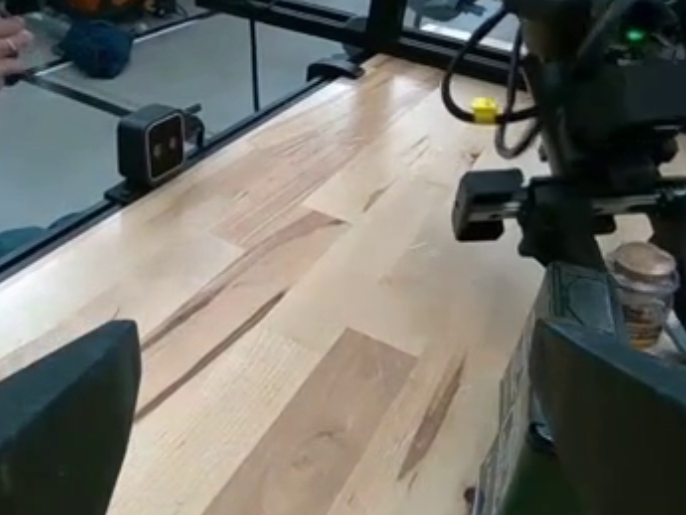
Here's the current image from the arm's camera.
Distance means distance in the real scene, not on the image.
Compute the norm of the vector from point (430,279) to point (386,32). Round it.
approximately 50 cm
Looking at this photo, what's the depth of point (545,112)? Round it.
approximately 37 cm
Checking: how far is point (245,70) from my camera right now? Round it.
approximately 311 cm
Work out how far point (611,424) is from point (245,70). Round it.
approximately 321 cm
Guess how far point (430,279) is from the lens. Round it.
approximately 45 cm
